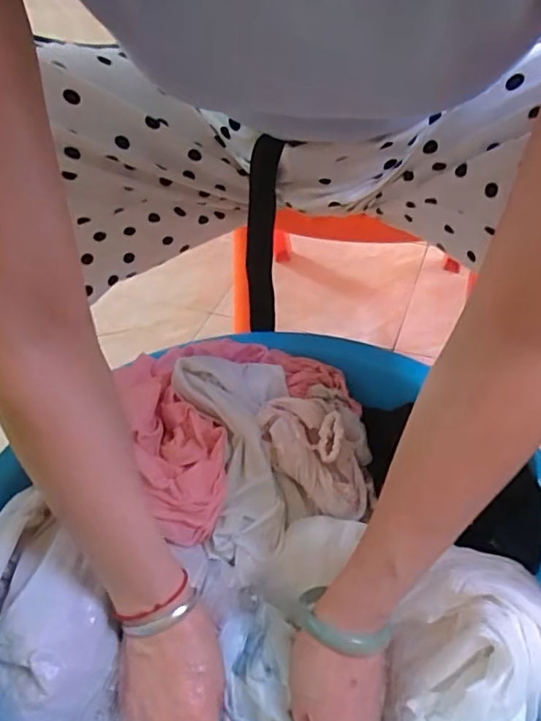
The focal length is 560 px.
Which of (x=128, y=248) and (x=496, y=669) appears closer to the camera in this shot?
(x=496, y=669)

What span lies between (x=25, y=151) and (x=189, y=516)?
0.306m

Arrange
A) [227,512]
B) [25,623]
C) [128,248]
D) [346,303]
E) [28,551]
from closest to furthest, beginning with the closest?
[25,623] → [28,551] → [227,512] → [128,248] → [346,303]

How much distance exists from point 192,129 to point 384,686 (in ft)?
1.524

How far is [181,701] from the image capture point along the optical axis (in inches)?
15.32

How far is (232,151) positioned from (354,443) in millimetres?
290

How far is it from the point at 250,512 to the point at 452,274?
0.651 metres

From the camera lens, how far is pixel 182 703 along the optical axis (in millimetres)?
389

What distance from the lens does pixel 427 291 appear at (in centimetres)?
93.1

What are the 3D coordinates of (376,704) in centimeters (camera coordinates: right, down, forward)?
(7.3, 23.6, 38.1)

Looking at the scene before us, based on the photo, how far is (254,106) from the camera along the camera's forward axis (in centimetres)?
34.4

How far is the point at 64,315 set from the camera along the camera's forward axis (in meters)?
0.320

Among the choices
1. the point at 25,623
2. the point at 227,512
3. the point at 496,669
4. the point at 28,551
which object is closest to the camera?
the point at 496,669

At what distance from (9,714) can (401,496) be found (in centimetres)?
30.0

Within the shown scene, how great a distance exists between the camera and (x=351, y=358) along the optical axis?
57.6 cm

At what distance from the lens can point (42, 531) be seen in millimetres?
435

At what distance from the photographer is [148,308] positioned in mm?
924

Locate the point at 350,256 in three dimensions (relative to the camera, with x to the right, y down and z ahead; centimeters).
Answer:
(14.4, -18.8, 100.1)

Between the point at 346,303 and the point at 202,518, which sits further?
the point at 346,303

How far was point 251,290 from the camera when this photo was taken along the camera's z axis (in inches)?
22.91

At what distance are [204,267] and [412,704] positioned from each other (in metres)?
0.781

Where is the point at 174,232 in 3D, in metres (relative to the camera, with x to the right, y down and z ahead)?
(-0.094, -0.125, 0.542)

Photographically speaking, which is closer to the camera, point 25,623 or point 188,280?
point 25,623
